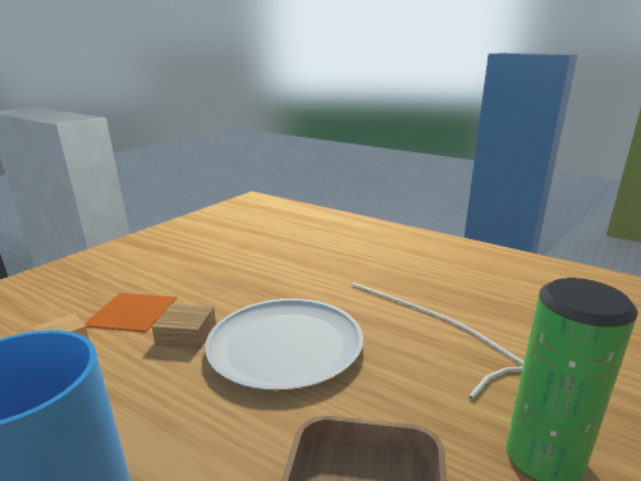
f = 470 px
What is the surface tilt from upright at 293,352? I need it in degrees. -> 90 deg
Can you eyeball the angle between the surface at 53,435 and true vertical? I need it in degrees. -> 0 deg
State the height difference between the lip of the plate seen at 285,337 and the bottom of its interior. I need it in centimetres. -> 1 centimeter
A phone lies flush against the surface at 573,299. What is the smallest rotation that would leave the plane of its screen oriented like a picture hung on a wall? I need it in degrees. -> 90 deg
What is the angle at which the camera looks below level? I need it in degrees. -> 23 deg
